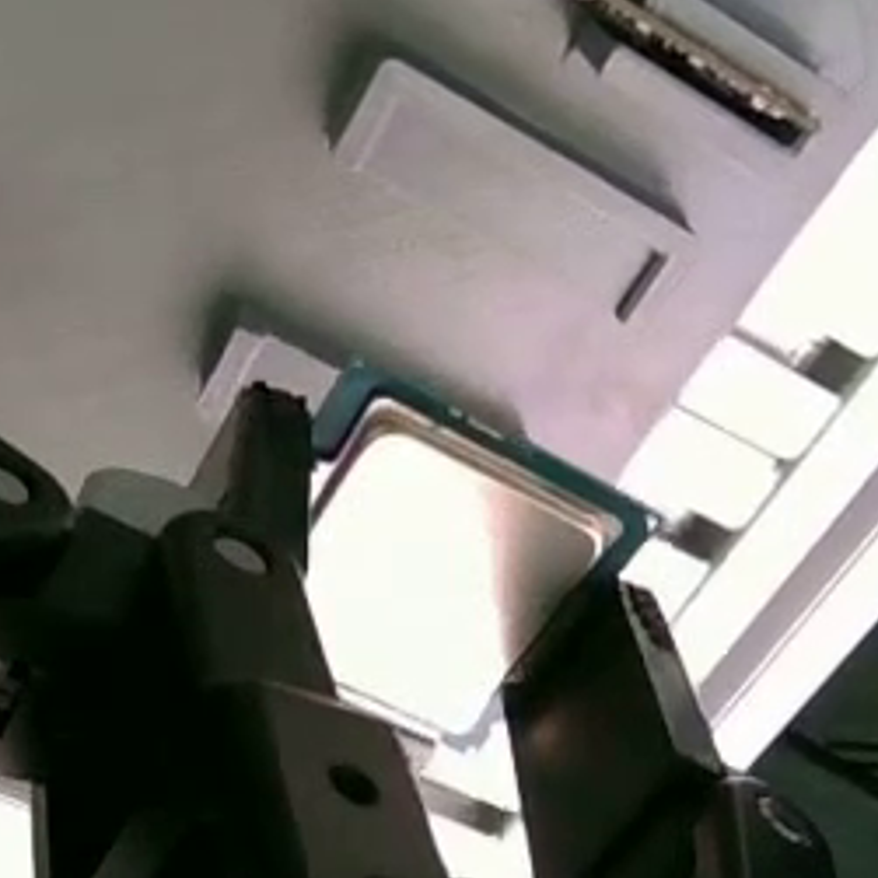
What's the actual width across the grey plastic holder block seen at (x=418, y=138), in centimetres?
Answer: 1.5 centimetres.
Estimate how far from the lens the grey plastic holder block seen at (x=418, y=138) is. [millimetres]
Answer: 208 millimetres.
